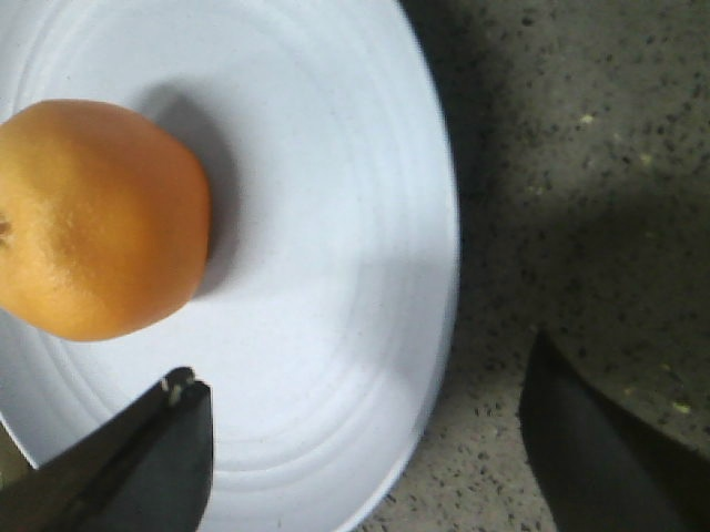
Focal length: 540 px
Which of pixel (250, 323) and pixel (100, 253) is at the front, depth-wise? Pixel (100, 253).
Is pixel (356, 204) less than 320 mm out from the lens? Yes.
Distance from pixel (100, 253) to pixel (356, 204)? ~72 mm
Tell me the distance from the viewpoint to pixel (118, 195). Roughly 149 mm.
